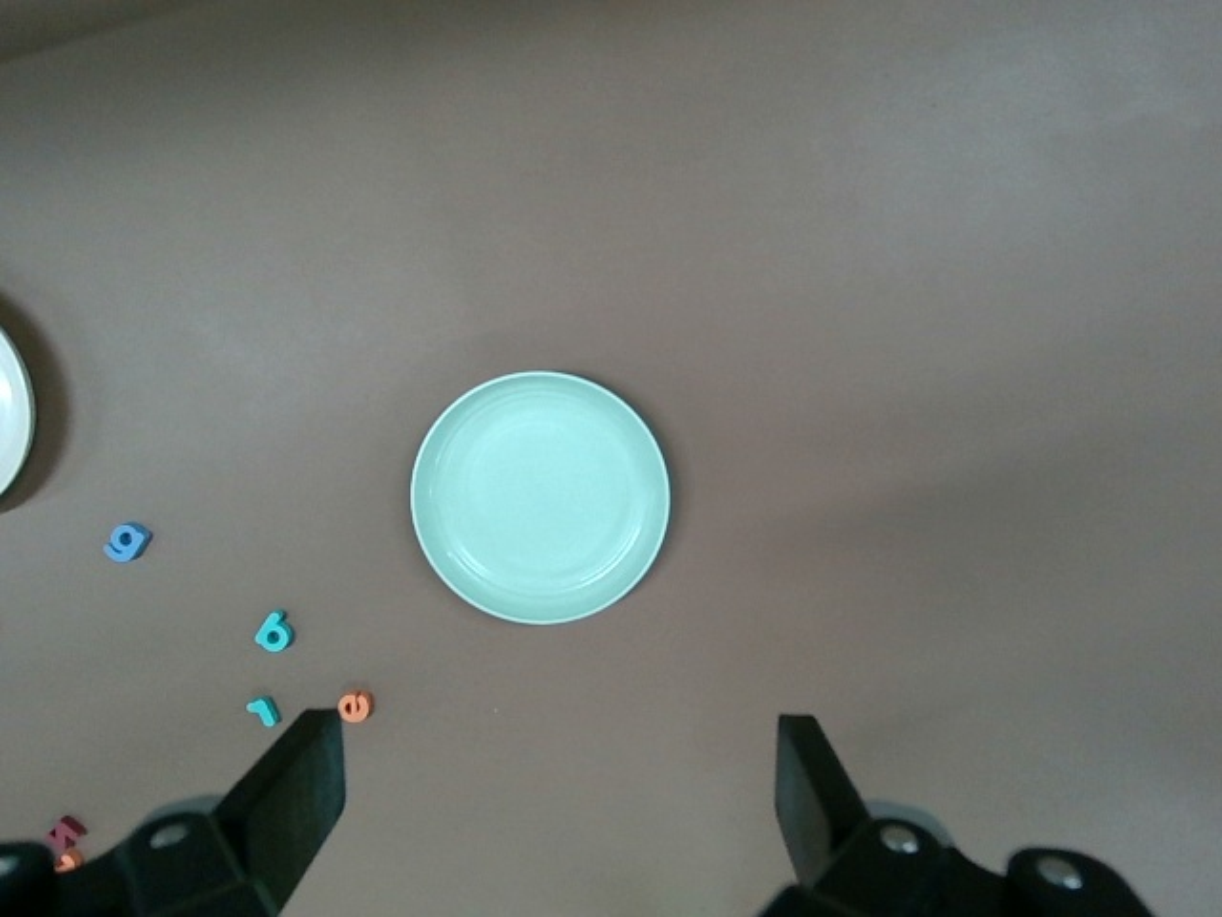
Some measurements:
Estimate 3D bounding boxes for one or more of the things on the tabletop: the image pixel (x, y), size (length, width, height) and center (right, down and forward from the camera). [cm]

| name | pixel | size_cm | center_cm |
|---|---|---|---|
| turquoise plate | [537, 497] | [19.5, 19.4, 1.8] | [-5.5, 3.2, 58.4] |

